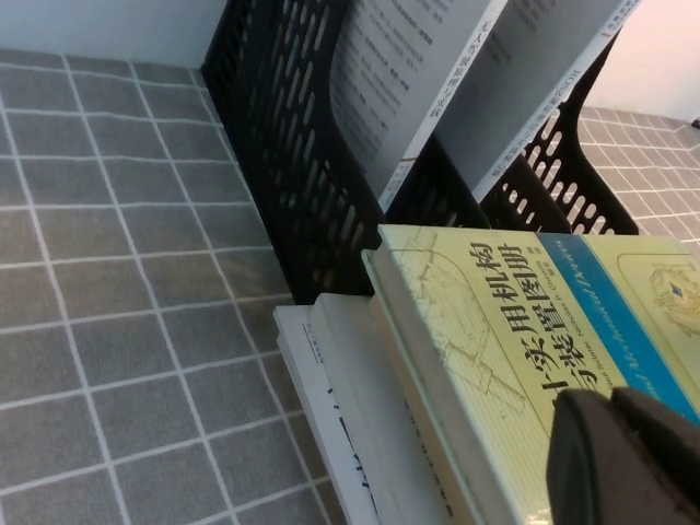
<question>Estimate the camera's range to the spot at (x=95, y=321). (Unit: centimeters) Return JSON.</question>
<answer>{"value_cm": 36.2}</answer>
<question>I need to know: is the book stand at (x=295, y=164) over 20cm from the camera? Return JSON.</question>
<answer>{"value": true}</answer>
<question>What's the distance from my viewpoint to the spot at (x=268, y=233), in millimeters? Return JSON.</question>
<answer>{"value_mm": 475}</answer>
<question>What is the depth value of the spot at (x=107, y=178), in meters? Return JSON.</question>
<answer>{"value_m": 0.430}</answer>
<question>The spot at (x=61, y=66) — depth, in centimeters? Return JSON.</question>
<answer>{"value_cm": 47.6}</answer>
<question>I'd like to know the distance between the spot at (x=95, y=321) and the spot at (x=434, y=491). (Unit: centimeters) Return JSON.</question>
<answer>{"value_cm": 20.0}</answer>
